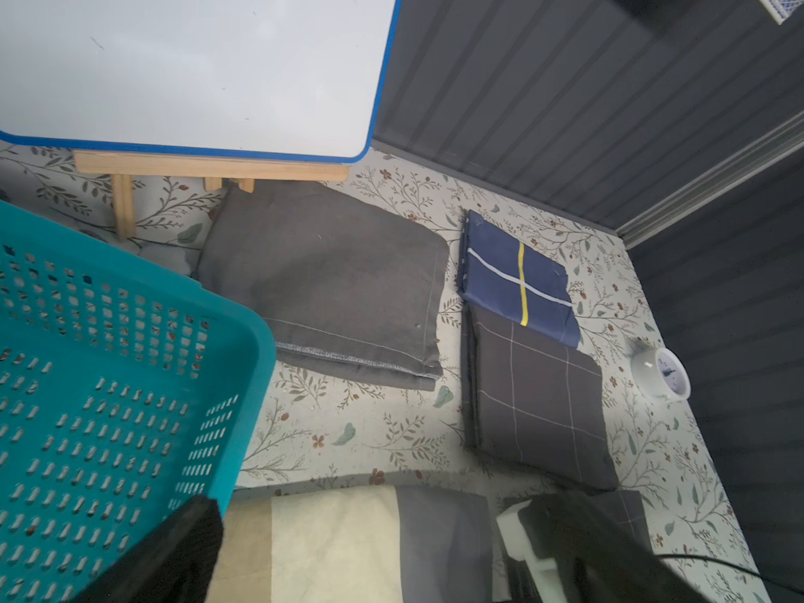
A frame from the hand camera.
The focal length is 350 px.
the grey cloth at pixel column 335, row 268 length (mm): 255
true distance the grey cloth at pixel column 335, row 268 to the basket at pixel column 74, row 379 (mm): 229
breadth of the grey cloth at pixel column 335, row 268 (mm): 181
greater camera distance (the basket, the grey cloth at pixel column 335, row 268): grey cloth
